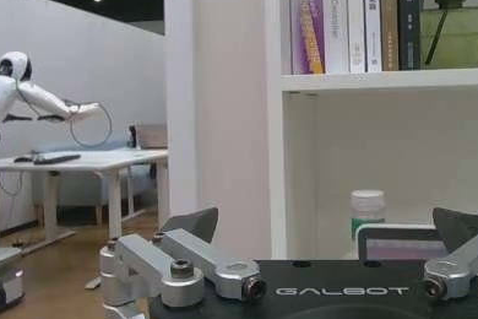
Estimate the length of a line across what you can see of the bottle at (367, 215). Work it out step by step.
Real size ≈ 3.8 cm
Endpoints: (352, 215), (384, 215)
Size in pixels = 384 - 352 = 32 px
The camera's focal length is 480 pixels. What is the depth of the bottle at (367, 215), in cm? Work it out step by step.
Depth = focal length * real size / size in pixels = 480 * 3.8 / 32 = 57.0 cm
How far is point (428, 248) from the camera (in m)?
0.390
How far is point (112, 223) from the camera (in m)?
2.990
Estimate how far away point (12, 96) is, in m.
2.689
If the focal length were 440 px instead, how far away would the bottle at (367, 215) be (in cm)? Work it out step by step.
Depth = focal length * real size / size in pixels = 440 * 3.8 / 32 = 52.2 cm
